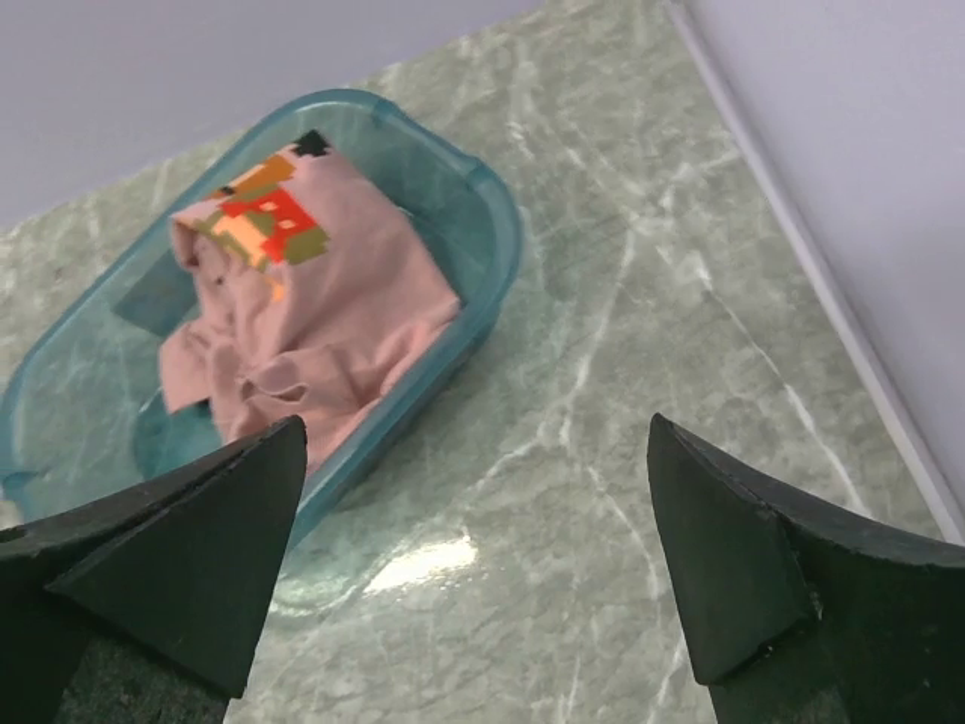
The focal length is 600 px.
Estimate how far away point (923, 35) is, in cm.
26.4
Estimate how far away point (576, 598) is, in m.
0.352
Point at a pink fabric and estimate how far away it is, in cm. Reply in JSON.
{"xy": [312, 343], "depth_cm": 38.1}
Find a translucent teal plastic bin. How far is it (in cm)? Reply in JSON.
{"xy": [88, 430], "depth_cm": 48.9}
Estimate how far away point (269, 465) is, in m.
0.126
